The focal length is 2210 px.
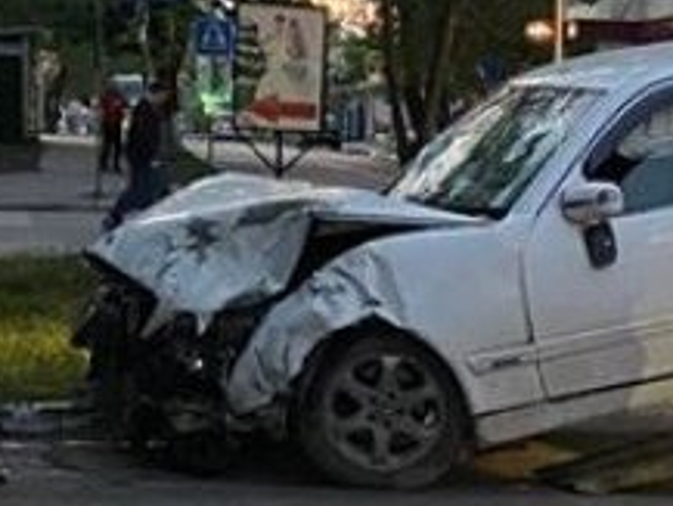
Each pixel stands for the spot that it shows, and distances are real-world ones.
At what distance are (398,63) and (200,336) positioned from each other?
7.26m

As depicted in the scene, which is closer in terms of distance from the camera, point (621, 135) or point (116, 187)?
point (621, 135)

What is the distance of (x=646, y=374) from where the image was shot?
30.2 feet

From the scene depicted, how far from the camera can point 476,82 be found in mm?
21086

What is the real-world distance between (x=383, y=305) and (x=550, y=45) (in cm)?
590

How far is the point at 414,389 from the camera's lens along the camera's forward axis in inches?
363

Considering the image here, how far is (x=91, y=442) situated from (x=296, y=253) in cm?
179

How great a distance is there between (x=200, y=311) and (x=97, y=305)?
1.11m

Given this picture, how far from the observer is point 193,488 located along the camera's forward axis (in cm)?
949

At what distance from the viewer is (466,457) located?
950cm

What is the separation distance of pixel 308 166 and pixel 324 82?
1070 inches

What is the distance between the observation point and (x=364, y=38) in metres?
19.4

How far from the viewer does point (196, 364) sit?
9379mm

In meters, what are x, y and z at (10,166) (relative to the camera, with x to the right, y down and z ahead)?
(-6.47, -1.74, 45.90)

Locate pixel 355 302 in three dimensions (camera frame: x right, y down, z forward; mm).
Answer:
(77, 202, 9069)

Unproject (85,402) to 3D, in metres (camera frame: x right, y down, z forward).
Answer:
(-1.21, 0.73, 11.06)

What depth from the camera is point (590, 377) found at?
9181mm

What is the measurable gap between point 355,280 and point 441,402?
626 mm

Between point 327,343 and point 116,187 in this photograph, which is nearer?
point 327,343

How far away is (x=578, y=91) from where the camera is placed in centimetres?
963
